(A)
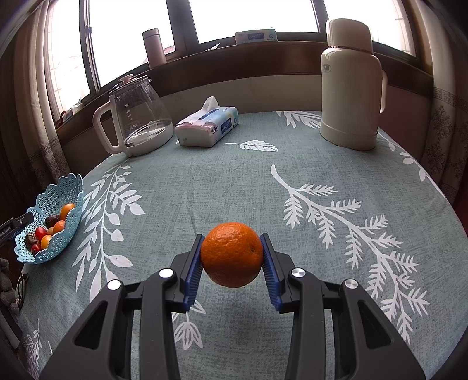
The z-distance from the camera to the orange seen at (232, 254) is 9.0 cm.
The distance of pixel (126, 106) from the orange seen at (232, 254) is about 43.9 cm.
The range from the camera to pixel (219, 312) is 11.9 cm.
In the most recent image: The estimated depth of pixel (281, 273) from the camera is 7.9 cm.
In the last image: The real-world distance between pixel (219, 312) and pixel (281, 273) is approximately 7.7 cm.
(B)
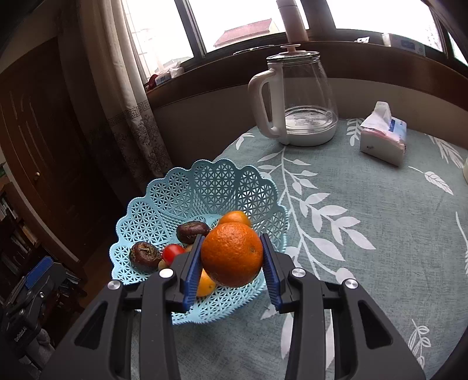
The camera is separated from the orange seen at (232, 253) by 9.1 cm.
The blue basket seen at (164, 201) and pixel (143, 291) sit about 21.4 cm from each other.
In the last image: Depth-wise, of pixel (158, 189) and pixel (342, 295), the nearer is pixel (342, 295).
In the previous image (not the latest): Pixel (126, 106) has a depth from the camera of 34.7 cm.
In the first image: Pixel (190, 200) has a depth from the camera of 23.0 cm.
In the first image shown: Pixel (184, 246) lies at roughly 17.7 cm from the camera.
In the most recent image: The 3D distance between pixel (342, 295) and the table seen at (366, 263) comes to 13.4 cm.
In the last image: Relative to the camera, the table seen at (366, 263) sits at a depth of 14.5 cm.
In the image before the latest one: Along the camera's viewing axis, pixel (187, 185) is 25.4 cm out.
